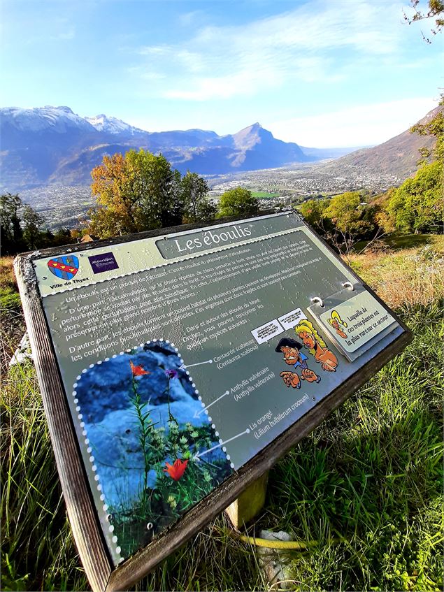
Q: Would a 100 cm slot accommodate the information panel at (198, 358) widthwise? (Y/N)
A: Y
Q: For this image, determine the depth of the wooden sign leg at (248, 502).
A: 88.1 cm
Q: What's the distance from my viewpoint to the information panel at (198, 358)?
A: 72.2 cm
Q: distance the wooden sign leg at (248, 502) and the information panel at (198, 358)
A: 44.3 cm
